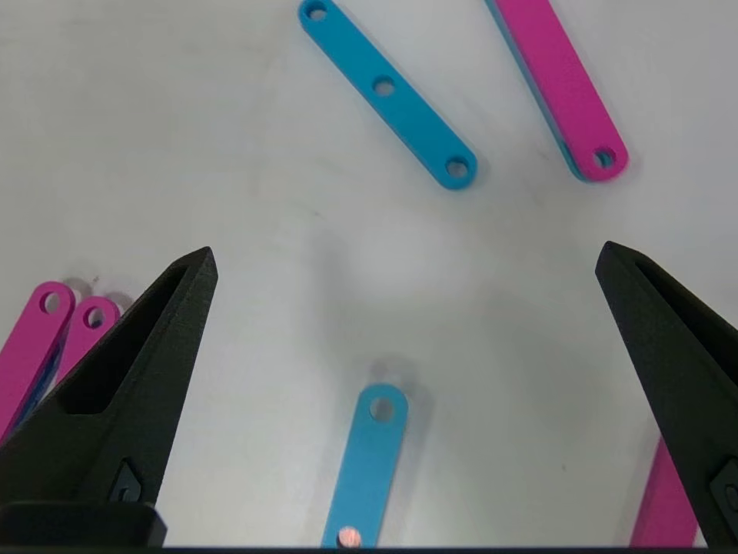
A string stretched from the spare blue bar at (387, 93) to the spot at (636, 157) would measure 0.111 m.
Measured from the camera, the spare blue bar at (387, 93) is 0.226 m away.
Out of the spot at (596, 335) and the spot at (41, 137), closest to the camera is the spot at (596, 335).
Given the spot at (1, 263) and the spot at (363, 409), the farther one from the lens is the spot at (1, 263).
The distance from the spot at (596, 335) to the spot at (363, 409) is 0.099 m.
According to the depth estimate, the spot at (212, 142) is 0.233 m from the camera.
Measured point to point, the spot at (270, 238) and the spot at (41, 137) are 0.127 m apart.
